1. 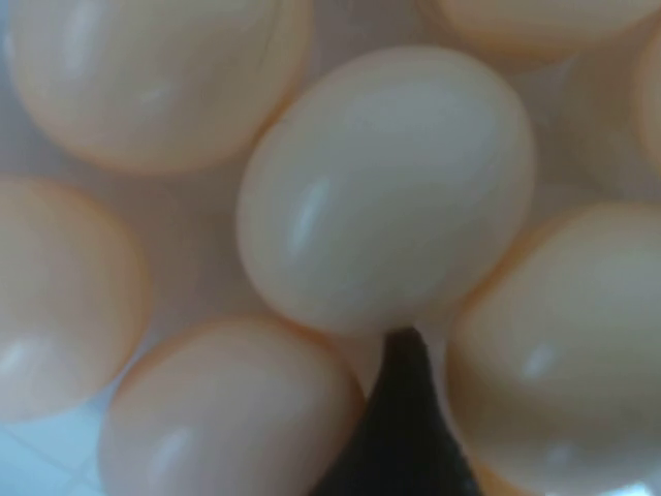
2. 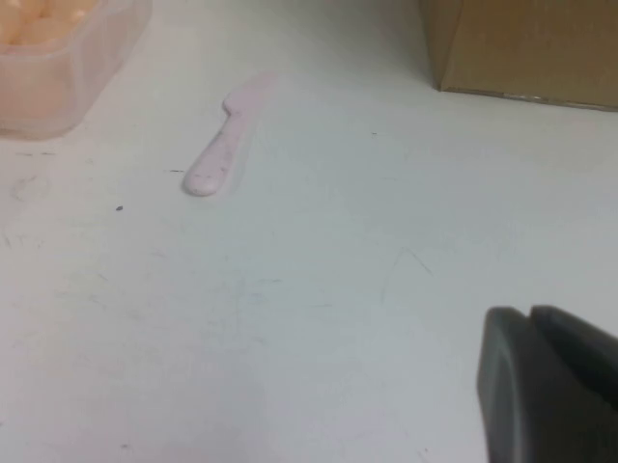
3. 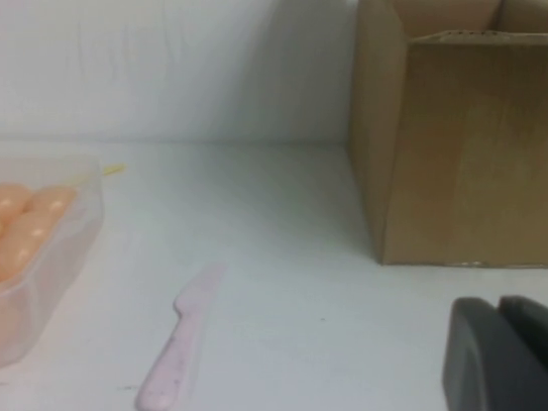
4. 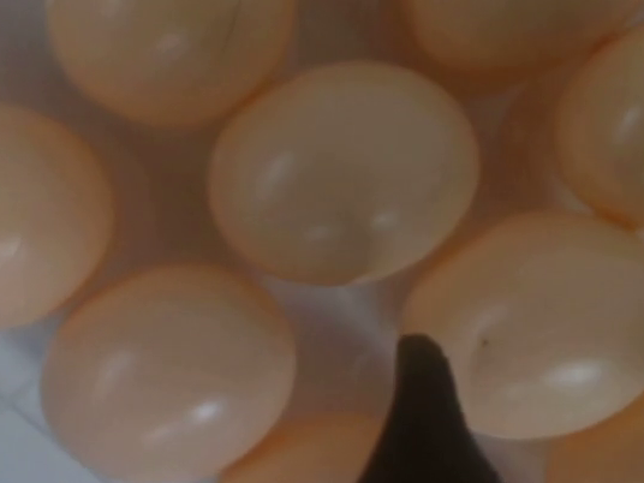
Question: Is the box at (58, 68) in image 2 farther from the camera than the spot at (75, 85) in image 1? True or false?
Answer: True.

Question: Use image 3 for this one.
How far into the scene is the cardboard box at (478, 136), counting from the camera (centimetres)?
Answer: 45.8 cm.

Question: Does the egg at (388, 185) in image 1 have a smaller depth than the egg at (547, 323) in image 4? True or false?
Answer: True.

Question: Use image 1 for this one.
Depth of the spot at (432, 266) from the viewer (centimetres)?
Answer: 10.0 cm.

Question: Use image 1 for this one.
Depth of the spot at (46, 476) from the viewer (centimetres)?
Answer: 14.7 cm.

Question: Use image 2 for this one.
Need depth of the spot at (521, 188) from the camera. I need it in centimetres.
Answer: 38.2 cm.

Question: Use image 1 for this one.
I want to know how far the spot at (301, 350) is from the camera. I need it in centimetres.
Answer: 11.1 cm.

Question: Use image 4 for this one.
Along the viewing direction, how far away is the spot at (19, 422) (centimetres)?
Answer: 17.6 cm.

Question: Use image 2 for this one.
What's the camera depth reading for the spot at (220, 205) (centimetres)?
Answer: 34.0 cm.

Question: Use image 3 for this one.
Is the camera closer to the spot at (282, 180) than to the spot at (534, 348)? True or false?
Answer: False.

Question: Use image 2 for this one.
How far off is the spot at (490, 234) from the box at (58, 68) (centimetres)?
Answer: 27.2 cm.

